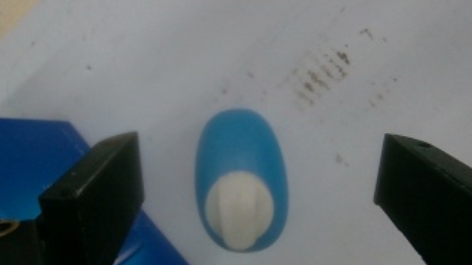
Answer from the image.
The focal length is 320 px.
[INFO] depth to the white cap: 15.0 cm
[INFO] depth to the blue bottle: 16.2 cm
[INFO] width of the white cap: 3.3 cm
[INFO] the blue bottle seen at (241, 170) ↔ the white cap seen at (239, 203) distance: 1.9 cm
